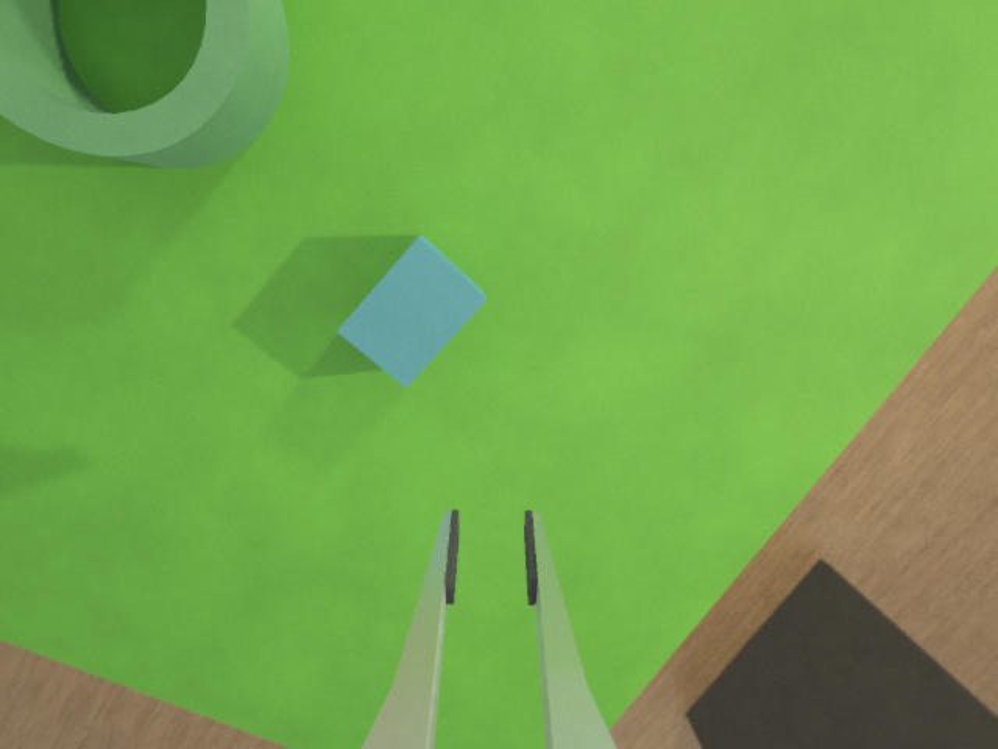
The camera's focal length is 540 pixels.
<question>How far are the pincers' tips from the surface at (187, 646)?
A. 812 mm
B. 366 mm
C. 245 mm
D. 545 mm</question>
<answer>C.</answer>
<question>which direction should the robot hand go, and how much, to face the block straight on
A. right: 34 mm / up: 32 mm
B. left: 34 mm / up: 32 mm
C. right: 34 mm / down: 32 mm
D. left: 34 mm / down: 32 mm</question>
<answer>B.</answer>
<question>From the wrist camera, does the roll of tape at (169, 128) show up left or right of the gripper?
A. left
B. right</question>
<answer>A.</answer>
